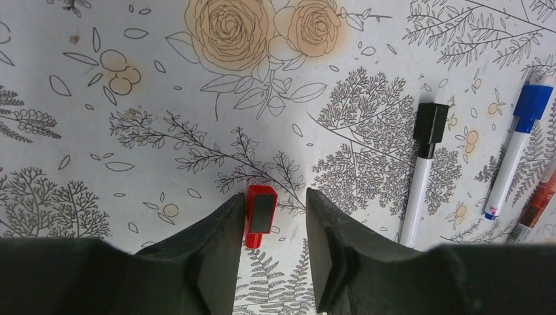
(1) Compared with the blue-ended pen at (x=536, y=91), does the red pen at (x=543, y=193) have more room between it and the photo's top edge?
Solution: yes
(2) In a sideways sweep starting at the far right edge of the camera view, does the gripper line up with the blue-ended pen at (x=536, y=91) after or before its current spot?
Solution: before
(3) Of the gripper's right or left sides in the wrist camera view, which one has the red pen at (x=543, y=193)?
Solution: right
